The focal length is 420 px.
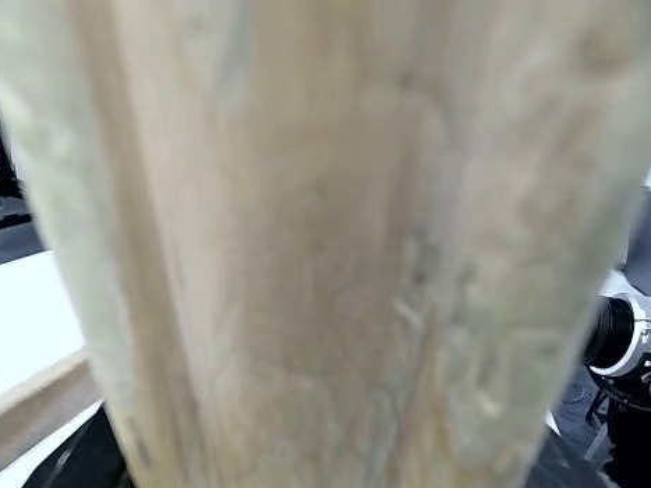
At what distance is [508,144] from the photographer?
5.3cm

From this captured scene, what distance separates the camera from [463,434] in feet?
0.19

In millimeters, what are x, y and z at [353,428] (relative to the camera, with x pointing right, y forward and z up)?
(4, 59, -27)

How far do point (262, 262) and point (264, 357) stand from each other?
0.01 m

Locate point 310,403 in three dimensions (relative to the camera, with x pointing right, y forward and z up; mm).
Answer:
(-2, 58, -23)

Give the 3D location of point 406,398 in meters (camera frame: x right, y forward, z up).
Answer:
(0.012, 0.058, -0.022)

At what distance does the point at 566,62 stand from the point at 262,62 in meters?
0.03

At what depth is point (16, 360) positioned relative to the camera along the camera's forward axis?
379 mm

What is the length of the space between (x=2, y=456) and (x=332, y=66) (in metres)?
0.20

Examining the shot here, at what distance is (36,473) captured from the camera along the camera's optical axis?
62 millimetres

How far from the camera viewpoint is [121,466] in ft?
0.20

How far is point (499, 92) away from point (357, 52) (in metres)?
0.02

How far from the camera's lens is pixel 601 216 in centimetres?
5.5

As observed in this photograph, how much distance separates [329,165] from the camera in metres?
0.05

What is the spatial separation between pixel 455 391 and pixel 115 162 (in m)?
0.06

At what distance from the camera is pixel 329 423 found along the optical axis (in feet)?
0.19

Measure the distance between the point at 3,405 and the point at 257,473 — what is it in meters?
0.17

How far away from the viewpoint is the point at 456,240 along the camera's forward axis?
5.5cm
